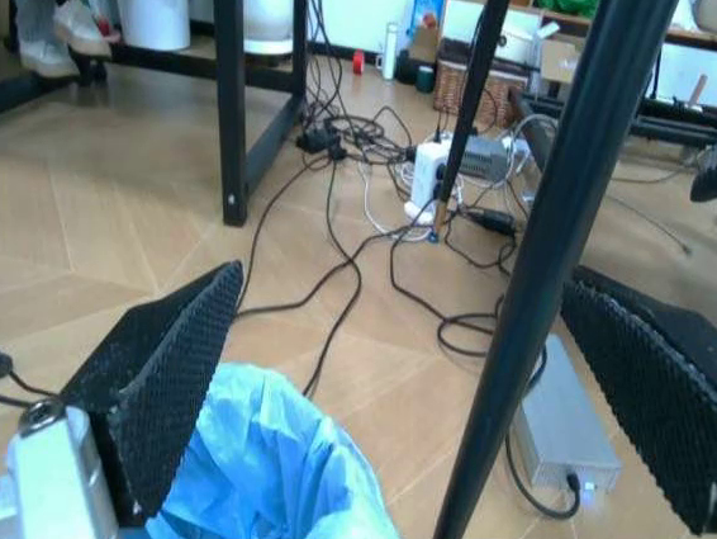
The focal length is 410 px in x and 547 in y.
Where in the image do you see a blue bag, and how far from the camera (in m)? x=259, y=474, 0.38 m
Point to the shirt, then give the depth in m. The camera can't see the shirt from here.
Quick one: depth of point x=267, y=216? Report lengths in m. around 1.13 m
